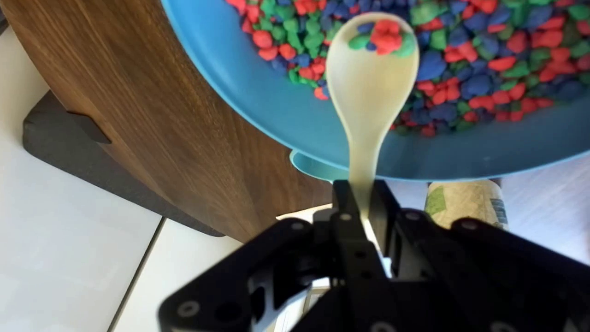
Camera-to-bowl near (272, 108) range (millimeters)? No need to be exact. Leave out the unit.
174
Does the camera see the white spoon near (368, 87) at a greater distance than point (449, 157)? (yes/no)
No.
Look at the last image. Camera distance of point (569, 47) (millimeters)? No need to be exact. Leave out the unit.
120
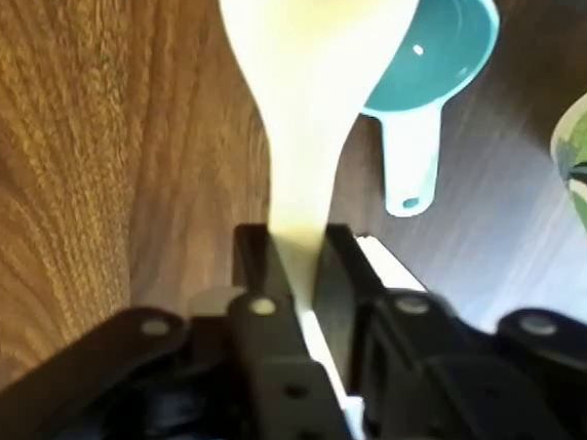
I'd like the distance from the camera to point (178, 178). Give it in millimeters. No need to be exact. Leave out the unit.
353
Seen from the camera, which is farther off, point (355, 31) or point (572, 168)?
point (572, 168)
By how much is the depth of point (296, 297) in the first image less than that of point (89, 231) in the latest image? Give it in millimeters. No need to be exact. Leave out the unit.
248
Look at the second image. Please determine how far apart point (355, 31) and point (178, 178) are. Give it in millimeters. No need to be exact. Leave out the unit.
217
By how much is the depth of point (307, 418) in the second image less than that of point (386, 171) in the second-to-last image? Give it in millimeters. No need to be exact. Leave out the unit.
86
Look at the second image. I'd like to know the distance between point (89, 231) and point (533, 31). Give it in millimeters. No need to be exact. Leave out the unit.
218
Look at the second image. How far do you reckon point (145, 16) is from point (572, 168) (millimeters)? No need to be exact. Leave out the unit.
194
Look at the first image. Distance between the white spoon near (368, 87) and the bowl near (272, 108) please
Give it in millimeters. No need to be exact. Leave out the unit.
52
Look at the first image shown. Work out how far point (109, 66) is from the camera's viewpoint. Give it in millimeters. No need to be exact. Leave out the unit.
281
